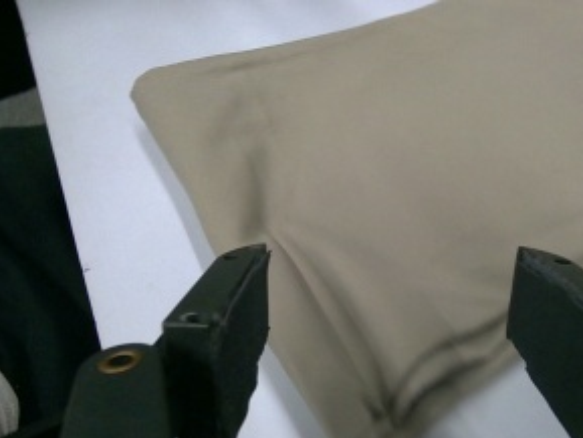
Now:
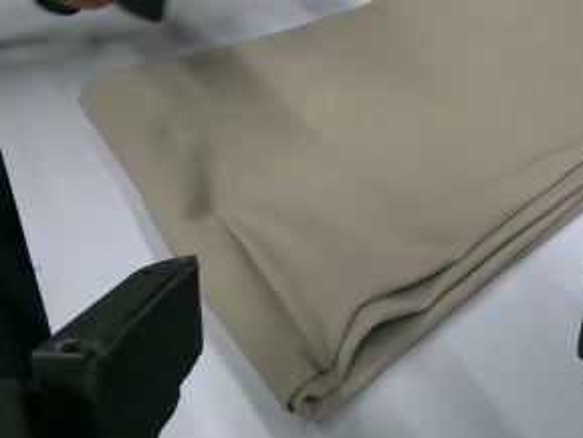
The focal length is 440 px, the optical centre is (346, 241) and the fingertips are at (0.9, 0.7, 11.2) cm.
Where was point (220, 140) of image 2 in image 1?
[276, 150]
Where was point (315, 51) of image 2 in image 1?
[377, 57]
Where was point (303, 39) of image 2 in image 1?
[364, 42]
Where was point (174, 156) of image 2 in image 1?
[228, 163]
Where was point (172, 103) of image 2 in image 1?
[228, 106]
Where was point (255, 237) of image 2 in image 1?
[309, 260]
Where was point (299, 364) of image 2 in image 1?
[358, 411]
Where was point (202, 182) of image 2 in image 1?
[256, 195]
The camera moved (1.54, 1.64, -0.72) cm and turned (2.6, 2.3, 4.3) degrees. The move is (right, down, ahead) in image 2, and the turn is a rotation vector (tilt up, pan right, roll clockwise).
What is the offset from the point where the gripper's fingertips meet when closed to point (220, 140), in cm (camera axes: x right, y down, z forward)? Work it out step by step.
In image 1: (276, 150)
Lens distortion: small
Without the rotation = (276, 150) rotated by (-2.6, -2.3, -4.3) degrees = (253, 176)
Parallax in y = 176 - 140 = 36 px
Pixels from centre = 176 - 241 = -65 px
Depth = (focal length * move down - pixels from centre * move ahead) / parallax = (440 * 1.64 - (-65) * (-0.72)) / 36 = (721.6 - 46.8) / 36 = 674.8 / 36 = 18.7 cm
Right of the camera = (x - centre x) * depth / focal length = (220 - 346) * 18.7 / 440 = -5.4 cm
Down from the camera = (y - centre y) * depth / focal length = (140 - 241) * 18.7 / 440 = -4.3 cm
Offset = (right, down, depth) - fingertips = (-5.4, -4.3, 18.7) - (0.9, 0.7, 11.2) = (-6.3, -5.0, 7.5) cm
Between the fingers? no
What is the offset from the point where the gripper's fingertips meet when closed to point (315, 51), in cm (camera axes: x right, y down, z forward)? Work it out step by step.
In image 1: (377, 57)
Lens distortion: small
Without the rotation = (377, 57) rotated by (-2.6, -2.3, -4.3) degrees = (346, 79)
Parallax in x = 346 - 315 = 31 px
Pixels from centre = 346 - 346 = 0 px
Depth = (focal length * move right - pixels from centre * move ahead) / parallax = (440 * 1.54 - 0 * (-0.72)) / 31 = (677.6 - 0) / 31 = 677.6 / 31 = 21.9 cm
Right of the camera = (x - centre x) * depth / focal length = (315 - 346) * 21.9 / 440 = -1.5 cm
Down from the camera = (y - centre y) * depth / focal length = (51 - 241) * 21.9 / 440 = -9.5 cm
Offset = (right, down, depth) - fingertips = (-1.5, -9.5, 21.9) - (0.9, 0.7, 11.2) = (-2.4, -10.2, 10.7) cm
Between the fingers? no
